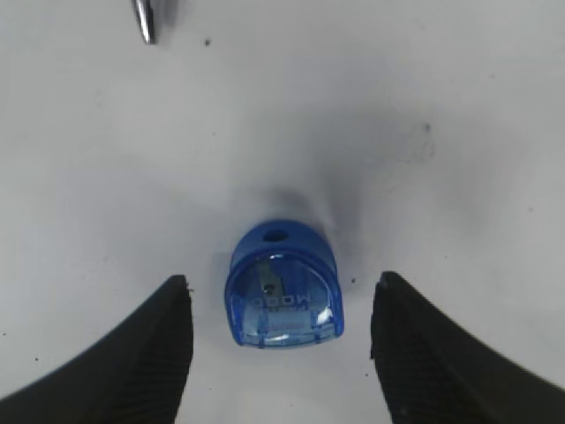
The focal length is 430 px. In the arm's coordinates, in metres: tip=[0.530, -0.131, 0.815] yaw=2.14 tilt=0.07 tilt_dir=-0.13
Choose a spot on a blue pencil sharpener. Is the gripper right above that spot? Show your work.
Blue pencil sharpener: at (283, 293)
Spot straight below the gripper: (281, 270)
Error right in the image ≈ 0.001 m
Error up in the image ≈ -0.008 m
Image right, in the arm's axes = (cos(yaw), sin(yaw)) = (cos(2.14), sin(2.14)) = (-0.539, 0.842)
Image up, in the arm's axes = (-sin(yaw), cos(yaw)) = (-0.842, -0.539)
Move = error right × image right + error up × image up = 0.001 × (-0.539, 0.842) + (-0.008) × (-0.842, -0.539) = (0.006, 0.005) m
Target = tip + move = (0.530, -0.131) + (0.006, 0.005) = (0.536, -0.126) m
Distance to move = √(0.006² + 0.005²) = 0.008 m
Lined up (within 0.02 m)? 0.008 < 0.02, so yes
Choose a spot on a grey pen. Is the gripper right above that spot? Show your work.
Grey pen: at (146, 26)
Spot straight below the gripper: (281, 270)
Error right in the image ≈ -0.035 m
Error up in the image ≈ 0.065 m
Image right, in the arm's axes = (cos(yaw), sin(yaw)) = (cos(2.14), sin(2.14)) = (-0.539, 0.842)
Image up, in the arm's axes = (-sin(yaw), cos(yaw)) = (-0.842, -0.539)
Move = error right × image right + error up × image up = -0.035 × (-0.539, 0.842) + 0.065 × (-0.842, -0.539) = (-0.036, -0.065) m
Target = tip + move = (0.530, -0.131) + (-0.036, -0.065) = (0.494, -0.196) m
Distance to move = √((-0.036)² + (-0.065)²) = 0.074 m
Lined up (within 0.02 m)? 0.074 ≥ 0.02, so no
